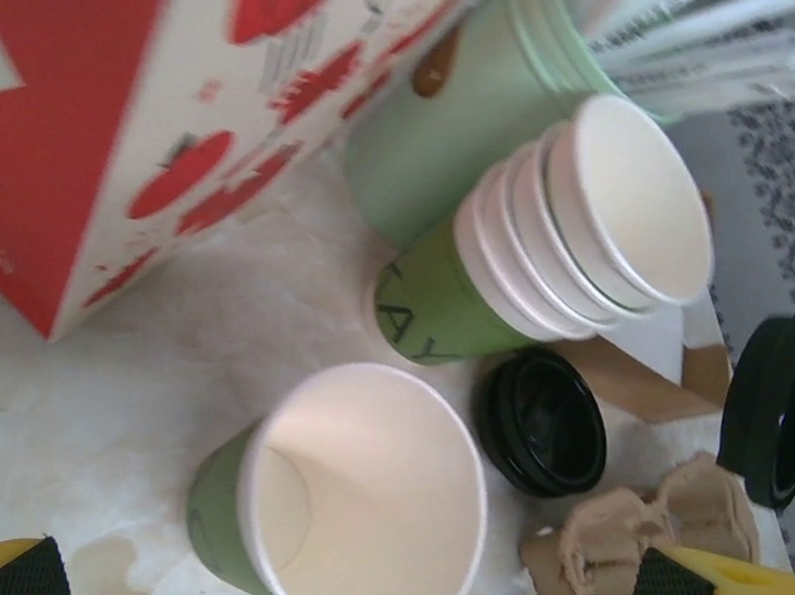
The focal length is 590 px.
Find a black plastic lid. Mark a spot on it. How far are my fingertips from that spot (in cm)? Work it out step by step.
Where the fingertips would meet: at (350, 572), depth ≈ 9.4 cm
Black plastic lid: at (538, 418), depth ≈ 36.4 cm
Ahead = object depth − fingertip depth = 36.4 − 9.4 = 27.0 cm
Right of the fingertips ≈ 12.0 cm
Down from the fingertips ≈ 0.2 cm
Total distance = √(ahead² + right² + down²) = √(27.0² + 12.0² + 0.2²) = 29.5 cm
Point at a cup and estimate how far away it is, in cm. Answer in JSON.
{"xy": [341, 511], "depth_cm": 26.5}
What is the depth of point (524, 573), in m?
0.352
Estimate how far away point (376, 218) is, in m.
0.353
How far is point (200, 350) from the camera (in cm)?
27.9
